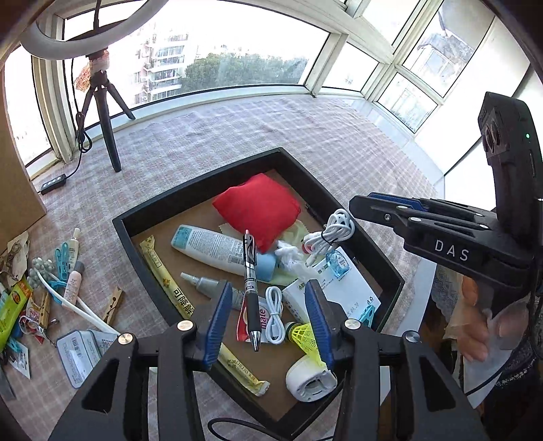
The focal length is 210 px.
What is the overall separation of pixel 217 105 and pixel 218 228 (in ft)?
1.260

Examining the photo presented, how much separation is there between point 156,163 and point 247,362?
35.3 centimetres

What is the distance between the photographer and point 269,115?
521 mm

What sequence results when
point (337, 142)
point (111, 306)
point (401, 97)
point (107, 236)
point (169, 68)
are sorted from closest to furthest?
point (111, 306) → point (107, 236) → point (169, 68) → point (337, 142) → point (401, 97)

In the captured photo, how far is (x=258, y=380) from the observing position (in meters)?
0.208

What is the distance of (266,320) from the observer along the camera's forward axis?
23.7 centimetres

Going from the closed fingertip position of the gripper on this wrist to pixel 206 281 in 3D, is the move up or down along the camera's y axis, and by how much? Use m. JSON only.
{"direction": "down", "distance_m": 0.028}

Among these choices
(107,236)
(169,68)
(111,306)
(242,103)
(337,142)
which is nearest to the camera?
(111,306)

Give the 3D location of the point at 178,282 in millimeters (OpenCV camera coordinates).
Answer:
(-115, 67, 243)

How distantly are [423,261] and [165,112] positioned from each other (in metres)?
0.746

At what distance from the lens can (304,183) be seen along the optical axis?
0.366m

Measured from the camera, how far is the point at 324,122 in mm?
605

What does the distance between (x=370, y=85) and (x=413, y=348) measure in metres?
1.507

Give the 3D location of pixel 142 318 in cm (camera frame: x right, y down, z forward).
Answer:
(-15.6, 11.0, 20.7)

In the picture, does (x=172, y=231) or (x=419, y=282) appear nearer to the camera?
(x=172, y=231)

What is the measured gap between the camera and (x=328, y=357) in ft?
0.218

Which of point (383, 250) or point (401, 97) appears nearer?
point (383, 250)

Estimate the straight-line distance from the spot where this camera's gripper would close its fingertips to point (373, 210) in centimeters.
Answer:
8.9

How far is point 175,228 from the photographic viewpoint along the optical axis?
27.9 centimetres

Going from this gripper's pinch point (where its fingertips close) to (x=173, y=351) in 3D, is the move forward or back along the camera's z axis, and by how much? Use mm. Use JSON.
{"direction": "back", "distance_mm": 71}

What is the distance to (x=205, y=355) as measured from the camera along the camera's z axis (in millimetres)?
65

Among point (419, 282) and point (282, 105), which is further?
point (282, 105)

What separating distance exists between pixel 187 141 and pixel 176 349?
1.341 ft

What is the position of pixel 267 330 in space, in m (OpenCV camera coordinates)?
(-0.001, 0.119, 0.227)

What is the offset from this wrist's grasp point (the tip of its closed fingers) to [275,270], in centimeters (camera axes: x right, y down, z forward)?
(1.0, 2.0, 14.6)

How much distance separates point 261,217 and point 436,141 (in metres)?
1.398

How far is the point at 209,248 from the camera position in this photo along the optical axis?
255 millimetres
